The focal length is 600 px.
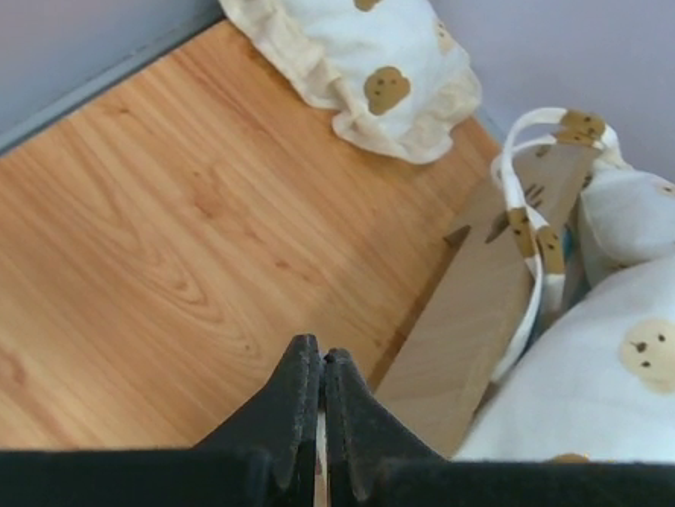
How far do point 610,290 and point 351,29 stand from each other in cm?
28.5

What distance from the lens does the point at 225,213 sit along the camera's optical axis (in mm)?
442

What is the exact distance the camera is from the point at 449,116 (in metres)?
0.529

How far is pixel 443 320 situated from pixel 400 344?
0.090 meters

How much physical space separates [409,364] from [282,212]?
0.523 ft

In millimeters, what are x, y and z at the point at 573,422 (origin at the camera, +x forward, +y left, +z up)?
(276, -111, -79)

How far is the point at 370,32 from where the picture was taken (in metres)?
0.485

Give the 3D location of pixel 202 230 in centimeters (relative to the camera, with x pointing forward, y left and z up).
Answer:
(42.9, 9.7, 1.6)

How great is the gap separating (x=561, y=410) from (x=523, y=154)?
235mm

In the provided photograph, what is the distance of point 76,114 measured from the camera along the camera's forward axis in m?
0.418

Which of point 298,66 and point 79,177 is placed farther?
point 298,66

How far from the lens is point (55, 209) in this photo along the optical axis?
1.274 feet

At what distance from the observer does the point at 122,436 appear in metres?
0.359

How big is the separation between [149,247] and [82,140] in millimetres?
88

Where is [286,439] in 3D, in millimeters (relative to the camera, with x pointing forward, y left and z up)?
(85, 7, -27)

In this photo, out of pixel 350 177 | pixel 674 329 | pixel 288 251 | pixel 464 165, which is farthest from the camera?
pixel 464 165

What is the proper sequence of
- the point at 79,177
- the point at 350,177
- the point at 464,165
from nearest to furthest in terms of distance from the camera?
1. the point at 79,177
2. the point at 350,177
3. the point at 464,165

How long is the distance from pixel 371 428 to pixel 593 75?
0.523 meters

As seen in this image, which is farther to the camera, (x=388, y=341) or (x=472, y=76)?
(x=472, y=76)

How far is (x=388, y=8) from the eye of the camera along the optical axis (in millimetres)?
491

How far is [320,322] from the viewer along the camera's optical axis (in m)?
0.446

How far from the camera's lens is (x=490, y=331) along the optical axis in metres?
0.324

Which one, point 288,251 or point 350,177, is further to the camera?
point 350,177
